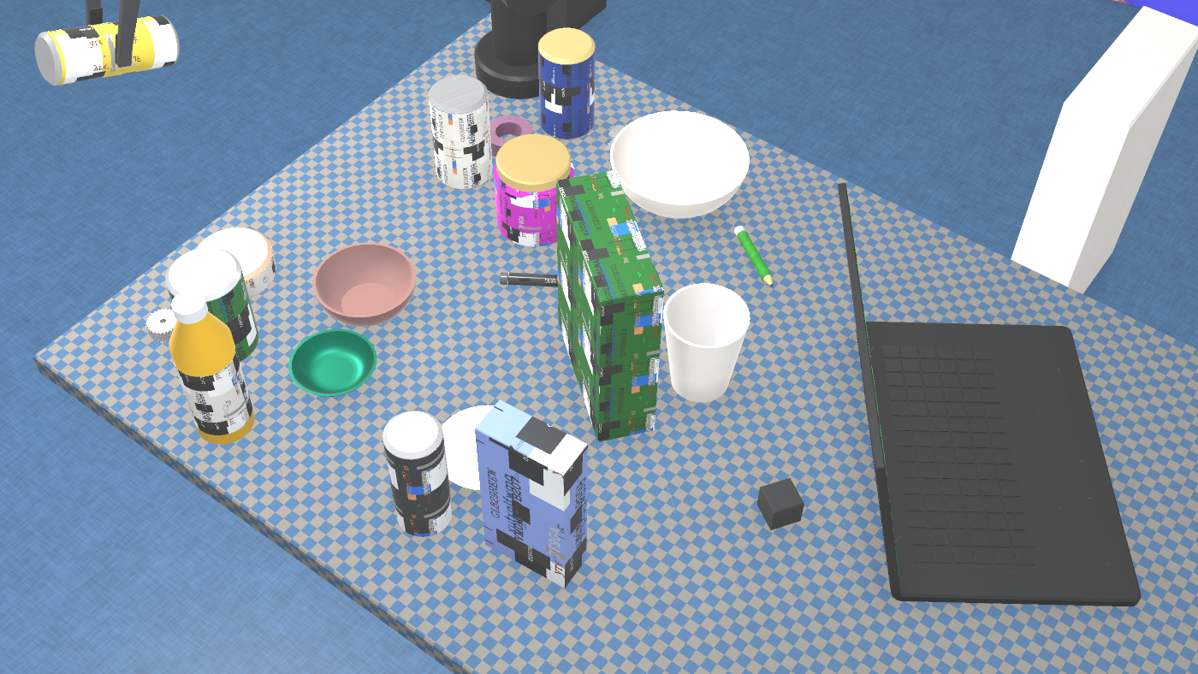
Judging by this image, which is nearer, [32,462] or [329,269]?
[329,269]

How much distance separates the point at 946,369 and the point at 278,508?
686 mm

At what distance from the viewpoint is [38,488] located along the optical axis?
248.0 centimetres

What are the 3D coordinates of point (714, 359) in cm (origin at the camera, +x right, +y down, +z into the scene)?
(11.3, 2.2, 136.2)

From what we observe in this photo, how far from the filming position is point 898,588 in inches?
49.62

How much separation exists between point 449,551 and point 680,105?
2.258ft

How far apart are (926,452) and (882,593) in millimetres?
163

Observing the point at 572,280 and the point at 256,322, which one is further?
the point at 256,322

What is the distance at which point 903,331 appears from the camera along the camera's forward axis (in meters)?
1.478

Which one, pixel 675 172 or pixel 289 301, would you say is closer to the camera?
pixel 289 301

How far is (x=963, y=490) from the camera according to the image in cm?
134.5

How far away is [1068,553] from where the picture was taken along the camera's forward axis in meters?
1.301

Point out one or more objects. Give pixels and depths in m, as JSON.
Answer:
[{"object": "bottle", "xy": [210, 371], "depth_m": 1.304}, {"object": "block", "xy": [780, 504], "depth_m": 1.310}]

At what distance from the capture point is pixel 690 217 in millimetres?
1577

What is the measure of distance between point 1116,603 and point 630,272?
0.535 m

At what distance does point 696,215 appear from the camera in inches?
61.74

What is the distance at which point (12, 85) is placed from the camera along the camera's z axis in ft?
10.496

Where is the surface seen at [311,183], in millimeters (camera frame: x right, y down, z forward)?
(-335, -179, 1632)
